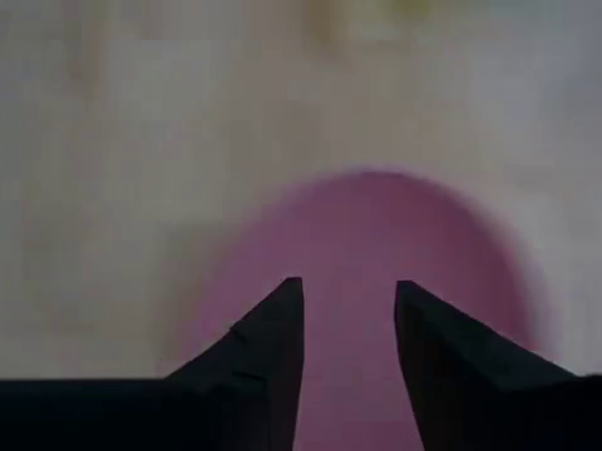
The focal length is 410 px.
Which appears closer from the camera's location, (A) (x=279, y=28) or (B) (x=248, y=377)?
(B) (x=248, y=377)

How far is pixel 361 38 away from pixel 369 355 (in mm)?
241

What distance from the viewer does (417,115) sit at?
318mm

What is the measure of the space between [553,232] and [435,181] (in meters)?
0.107

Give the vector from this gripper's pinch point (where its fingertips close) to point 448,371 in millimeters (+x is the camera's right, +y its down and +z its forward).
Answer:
(13, 6, -40)

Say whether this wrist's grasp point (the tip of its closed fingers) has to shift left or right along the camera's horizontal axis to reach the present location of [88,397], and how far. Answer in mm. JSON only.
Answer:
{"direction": "left", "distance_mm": 31}

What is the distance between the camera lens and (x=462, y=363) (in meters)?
0.064

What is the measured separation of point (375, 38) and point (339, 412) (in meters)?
0.281

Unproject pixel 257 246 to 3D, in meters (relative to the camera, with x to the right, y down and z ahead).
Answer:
(-0.029, 0.014, 0.277)

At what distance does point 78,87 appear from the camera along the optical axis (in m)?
0.275

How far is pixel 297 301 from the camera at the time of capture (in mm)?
90

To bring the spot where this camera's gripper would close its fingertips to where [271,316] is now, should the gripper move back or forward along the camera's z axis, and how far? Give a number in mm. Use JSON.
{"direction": "back", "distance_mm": 28}

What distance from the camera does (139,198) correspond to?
0.269 meters

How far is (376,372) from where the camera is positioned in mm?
275

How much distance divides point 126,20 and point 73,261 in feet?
0.566

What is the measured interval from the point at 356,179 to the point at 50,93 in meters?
0.216

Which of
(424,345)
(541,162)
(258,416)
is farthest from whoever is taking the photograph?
(541,162)

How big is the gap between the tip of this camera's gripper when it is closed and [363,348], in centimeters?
18.3

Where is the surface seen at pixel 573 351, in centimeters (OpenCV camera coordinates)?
(20.9, 9.7, 30.5)

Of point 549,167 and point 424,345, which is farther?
point 549,167

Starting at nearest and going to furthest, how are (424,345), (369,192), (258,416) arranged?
(258,416) → (424,345) → (369,192)

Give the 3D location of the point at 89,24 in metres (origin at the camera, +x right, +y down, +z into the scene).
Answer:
(-0.148, -0.140, 0.285)

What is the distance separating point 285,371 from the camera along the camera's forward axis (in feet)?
0.245

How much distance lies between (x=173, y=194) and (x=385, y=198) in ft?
0.491

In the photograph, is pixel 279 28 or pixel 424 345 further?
pixel 279 28

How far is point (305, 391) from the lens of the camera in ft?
0.869

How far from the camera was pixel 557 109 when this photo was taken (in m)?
0.344
